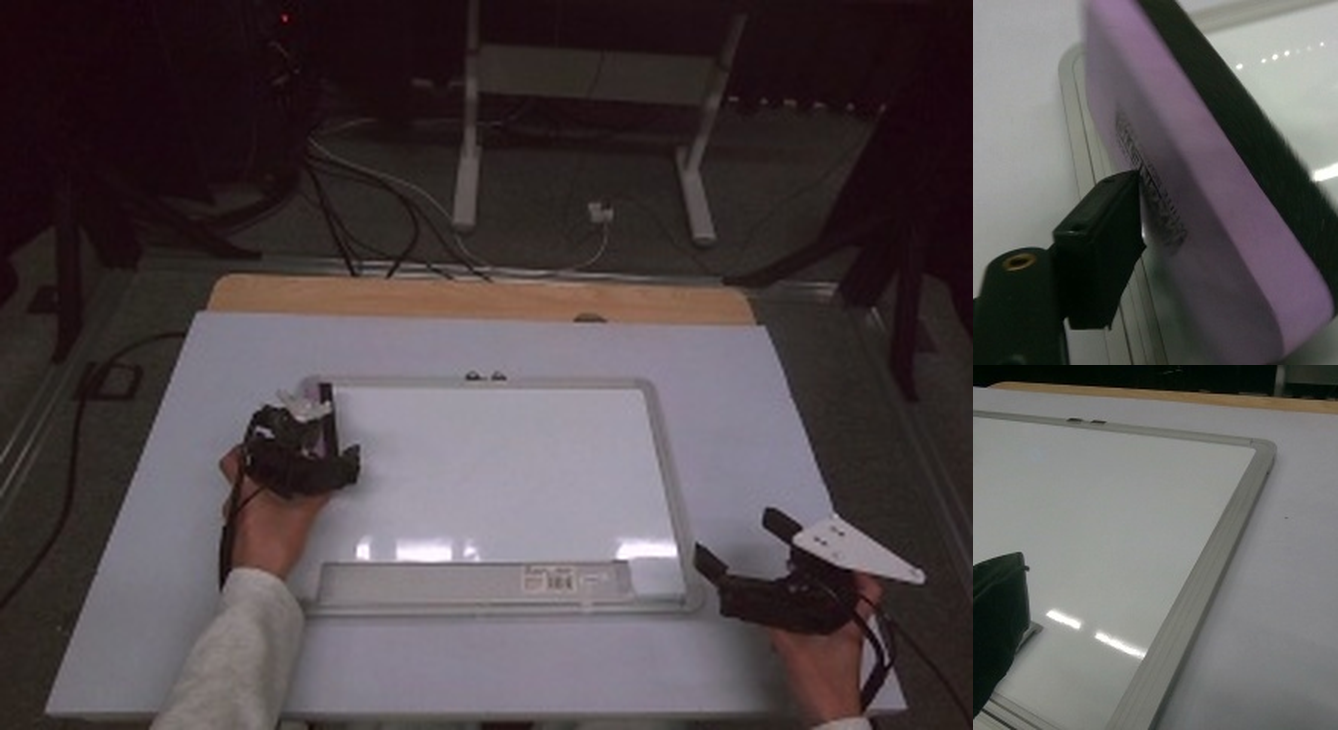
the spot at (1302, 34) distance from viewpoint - 6 in
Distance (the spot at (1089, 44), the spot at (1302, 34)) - 4 in
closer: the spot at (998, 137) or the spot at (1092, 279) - the spot at (1092, 279)
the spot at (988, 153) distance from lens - 7 in
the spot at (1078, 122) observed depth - 6 in
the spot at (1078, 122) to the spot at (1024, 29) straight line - 4 in
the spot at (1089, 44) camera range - 4 in
